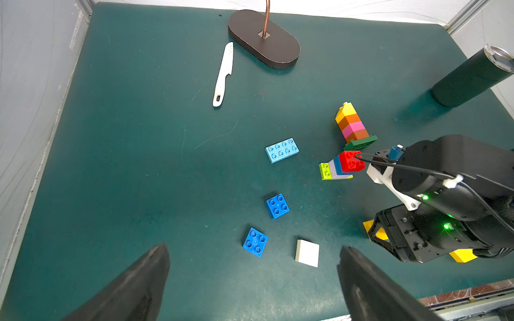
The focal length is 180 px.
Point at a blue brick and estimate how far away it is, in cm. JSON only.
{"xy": [256, 241], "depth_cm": 29.3}
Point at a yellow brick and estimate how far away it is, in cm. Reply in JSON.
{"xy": [347, 110], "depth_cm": 39.4}
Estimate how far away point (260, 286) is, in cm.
28.5
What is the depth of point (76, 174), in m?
0.316
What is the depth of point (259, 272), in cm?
29.2
